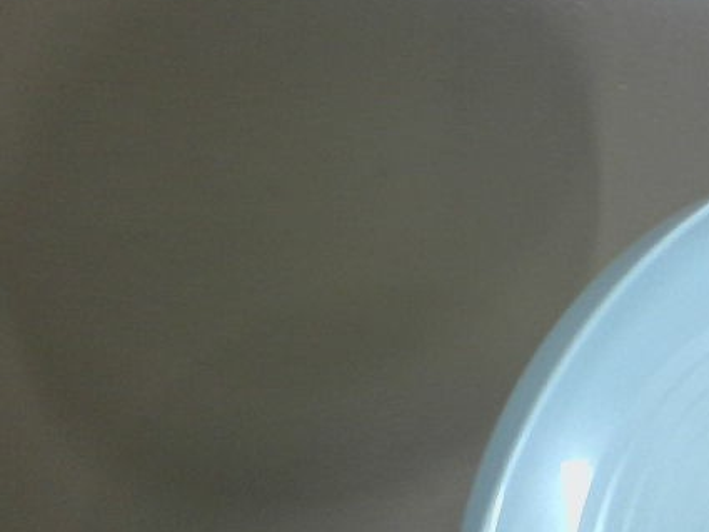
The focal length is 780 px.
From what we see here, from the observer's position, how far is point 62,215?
0.20 meters

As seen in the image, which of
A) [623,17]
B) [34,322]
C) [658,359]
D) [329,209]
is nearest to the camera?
[658,359]

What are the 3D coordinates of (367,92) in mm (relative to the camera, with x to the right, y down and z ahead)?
(4, -52, 228)

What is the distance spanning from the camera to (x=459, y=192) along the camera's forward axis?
0.814 ft

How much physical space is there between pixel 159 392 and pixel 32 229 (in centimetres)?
5.8

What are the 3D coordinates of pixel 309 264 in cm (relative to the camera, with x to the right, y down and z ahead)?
(-1.3, -0.1, 23.5)

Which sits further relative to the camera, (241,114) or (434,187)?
(434,187)

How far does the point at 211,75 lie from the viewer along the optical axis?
0.689 ft

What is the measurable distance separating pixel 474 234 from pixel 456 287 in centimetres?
1.9

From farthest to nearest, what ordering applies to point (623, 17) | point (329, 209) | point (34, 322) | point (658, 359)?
point (623, 17), point (329, 209), point (34, 322), point (658, 359)

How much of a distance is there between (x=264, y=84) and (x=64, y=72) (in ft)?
0.17

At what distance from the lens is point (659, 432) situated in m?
0.19

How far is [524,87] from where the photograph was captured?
24.8cm

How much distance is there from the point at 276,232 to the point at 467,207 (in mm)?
65

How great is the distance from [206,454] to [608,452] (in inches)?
4.60

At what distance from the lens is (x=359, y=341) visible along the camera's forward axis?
0.811 ft

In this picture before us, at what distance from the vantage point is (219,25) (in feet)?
0.68

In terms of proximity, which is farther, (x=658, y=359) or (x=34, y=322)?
(x=34, y=322)

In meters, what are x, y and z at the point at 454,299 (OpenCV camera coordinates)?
(0.033, 0.011, 0.257)

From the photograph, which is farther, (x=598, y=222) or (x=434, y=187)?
(x=598, y=222)

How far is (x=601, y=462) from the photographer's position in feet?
0.60

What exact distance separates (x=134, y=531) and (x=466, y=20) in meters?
0.18

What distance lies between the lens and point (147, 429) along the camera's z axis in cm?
22.8
